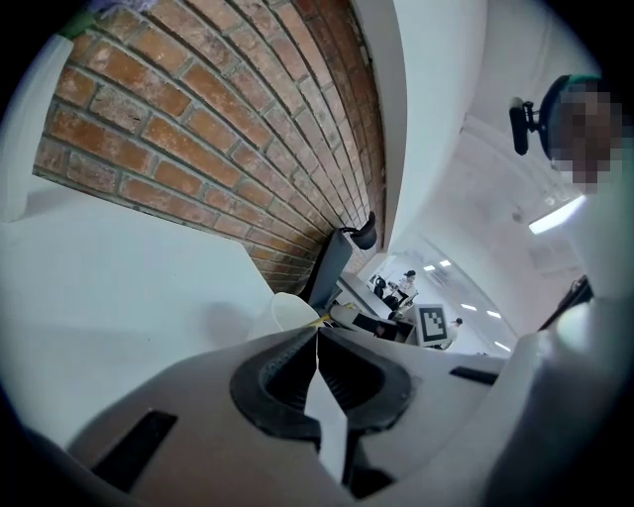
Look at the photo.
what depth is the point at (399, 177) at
69.1 centimetres
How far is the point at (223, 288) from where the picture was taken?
26.3 centimetres
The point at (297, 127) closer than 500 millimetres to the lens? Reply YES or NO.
YES
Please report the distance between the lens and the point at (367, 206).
97.3 centimetres
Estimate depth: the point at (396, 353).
6.0 centimetres
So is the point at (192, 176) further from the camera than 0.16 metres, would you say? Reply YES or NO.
YES
